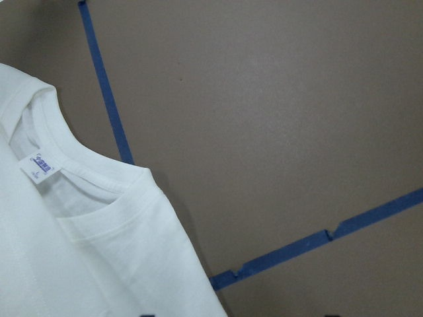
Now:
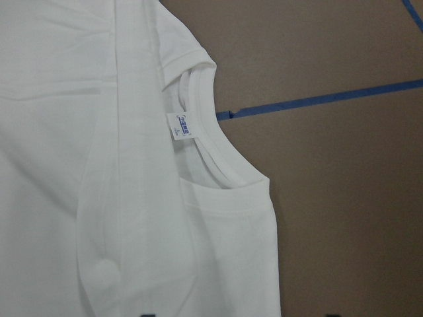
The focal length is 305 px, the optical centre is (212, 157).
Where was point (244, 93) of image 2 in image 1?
[337, 196]
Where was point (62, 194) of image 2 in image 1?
out of view
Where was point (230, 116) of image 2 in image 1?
[329, 239]
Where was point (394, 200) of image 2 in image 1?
out of view
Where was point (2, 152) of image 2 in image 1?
out of view
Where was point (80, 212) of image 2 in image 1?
out of view
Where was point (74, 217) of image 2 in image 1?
out of view
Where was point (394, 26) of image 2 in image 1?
out of view
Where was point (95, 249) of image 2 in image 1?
out of view
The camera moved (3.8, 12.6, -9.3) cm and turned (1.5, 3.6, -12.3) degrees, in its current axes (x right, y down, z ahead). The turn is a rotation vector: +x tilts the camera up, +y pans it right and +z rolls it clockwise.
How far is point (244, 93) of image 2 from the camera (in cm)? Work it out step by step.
Same point in image 1: (337, 196)
Lens distortion: small
Without the rotation = (337, 196) rotated by (-1.5, -3.6, 12.3) degrees = (304, 226)
Parallax in y = 226 − 93 = 133 px
Pixels from centre = 226 − 157 = 69 px
Depth = (focal length × move down − pixels from centre × move ahead) / parallax = (305 × 12.6 − 69 × (-9.3)) / 133 = (3843 − (-641.7)) / 133 = 4484.7 / 133 = 33.7 cm
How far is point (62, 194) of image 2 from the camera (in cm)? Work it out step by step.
Same point in image 1: out of view, so can't triangulate
Depth ≈ 27.7 cm
